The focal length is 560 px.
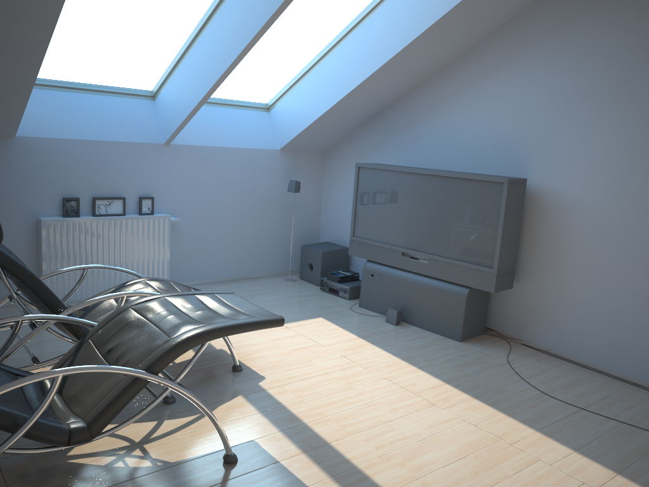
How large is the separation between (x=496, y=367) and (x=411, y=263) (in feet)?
4.23

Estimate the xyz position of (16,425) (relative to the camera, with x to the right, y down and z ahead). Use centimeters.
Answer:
(-123, 72, 223)

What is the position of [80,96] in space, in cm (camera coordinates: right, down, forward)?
(-230, -139, 529)

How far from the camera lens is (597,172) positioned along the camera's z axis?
4.34 metres

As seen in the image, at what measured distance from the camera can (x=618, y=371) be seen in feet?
14.1

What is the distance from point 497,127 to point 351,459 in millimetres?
3293

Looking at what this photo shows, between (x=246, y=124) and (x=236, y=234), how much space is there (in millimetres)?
1249

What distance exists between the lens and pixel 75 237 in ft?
16.9

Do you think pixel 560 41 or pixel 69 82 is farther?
pixel 69 82

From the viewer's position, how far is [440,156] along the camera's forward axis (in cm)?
553

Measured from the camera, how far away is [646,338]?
13.6 feet

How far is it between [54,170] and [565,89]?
4427 mm

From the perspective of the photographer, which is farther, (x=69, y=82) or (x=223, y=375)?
(x=69, y=82)

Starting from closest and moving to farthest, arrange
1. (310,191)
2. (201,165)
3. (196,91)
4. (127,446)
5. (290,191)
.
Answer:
(127,446) < (196,91) < (201,165) < (290,191) < (310,191)

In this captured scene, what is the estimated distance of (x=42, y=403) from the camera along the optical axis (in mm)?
2234

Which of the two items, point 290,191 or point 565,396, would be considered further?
point 290,191

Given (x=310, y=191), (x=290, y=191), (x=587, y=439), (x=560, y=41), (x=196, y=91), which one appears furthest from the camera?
(x=310, y=191)

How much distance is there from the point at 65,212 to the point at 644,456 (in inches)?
191

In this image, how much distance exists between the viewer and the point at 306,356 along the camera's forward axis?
4.33 metres

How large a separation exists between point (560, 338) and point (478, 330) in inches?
27.5

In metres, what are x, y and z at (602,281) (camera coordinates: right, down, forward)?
(2.16, 0.29, 4.36)

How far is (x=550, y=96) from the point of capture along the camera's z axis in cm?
460

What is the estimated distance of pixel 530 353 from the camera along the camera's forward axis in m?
4.73
